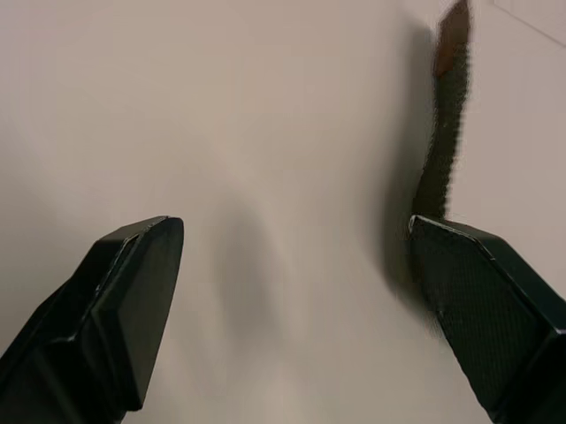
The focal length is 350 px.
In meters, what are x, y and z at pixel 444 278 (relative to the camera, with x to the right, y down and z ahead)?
(0.038, 0.016, 0.081)

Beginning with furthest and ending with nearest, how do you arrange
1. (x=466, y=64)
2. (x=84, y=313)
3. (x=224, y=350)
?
(x=466, y=64), (x=224, y=350), (x=84, y=313)

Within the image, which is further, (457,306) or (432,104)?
(432,104)

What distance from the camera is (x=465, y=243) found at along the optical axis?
0.073m

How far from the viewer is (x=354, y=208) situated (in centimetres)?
16.6

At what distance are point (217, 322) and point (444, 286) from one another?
0.294 ft

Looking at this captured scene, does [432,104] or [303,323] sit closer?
[303,323]

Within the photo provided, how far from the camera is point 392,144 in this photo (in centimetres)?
18.1

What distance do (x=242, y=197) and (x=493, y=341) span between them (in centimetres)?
11.3

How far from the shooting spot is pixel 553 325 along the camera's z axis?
5.4cm

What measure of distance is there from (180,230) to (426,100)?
15.8 centimetres

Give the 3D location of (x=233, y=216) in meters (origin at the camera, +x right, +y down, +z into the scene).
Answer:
(-0.021, 0.002, 0.154)

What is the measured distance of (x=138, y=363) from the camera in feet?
0.218

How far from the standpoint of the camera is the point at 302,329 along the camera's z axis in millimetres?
144

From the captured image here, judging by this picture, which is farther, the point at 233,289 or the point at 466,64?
the point at 466,64

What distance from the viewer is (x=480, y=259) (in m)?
0.068

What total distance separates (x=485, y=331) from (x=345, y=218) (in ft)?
0.327

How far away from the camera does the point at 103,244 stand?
7.0 centimetres

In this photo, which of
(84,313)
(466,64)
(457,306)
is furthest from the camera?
(466,64)

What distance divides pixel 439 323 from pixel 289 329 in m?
0.072

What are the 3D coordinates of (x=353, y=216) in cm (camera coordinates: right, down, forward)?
(3.3, 0.2, 16.5)

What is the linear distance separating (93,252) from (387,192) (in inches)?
5.44

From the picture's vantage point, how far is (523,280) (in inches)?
2.42
